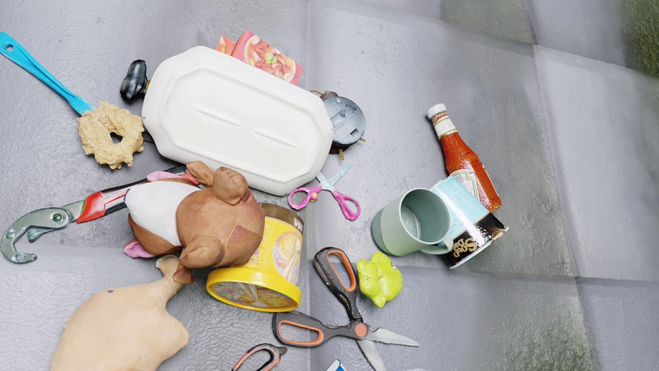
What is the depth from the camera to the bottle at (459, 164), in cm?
81.5
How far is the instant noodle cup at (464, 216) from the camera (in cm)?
74.8
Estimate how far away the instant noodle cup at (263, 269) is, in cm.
61.7
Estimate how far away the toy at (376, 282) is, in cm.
68.7
